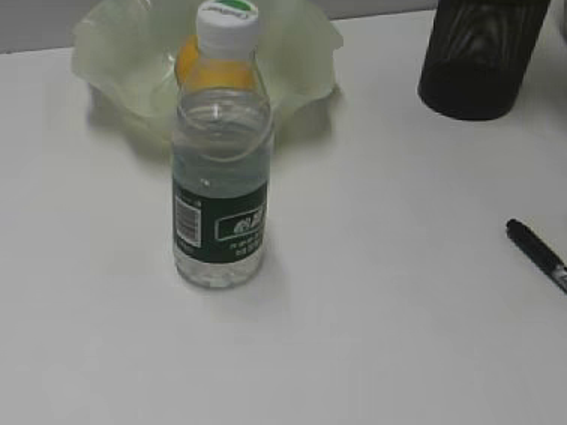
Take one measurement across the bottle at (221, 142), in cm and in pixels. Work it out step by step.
True size ≈ 5.5 cm
Edges: (173, 142), (272, 142)
Size in the image = 272 - 173 = 99 px
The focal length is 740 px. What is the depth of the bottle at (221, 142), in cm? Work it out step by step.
Distance from the camera = focal length × true size / size in the image = 740 × 5.5 / 99 = 41.1 cm
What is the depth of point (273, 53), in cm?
62.8
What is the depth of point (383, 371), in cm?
42.9
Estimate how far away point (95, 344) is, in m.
0.44
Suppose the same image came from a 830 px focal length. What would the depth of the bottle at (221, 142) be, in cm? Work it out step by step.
Distance from the camera = focal length × true size / size in the image = 830 × 5.5 / 99 = 46.1 cm
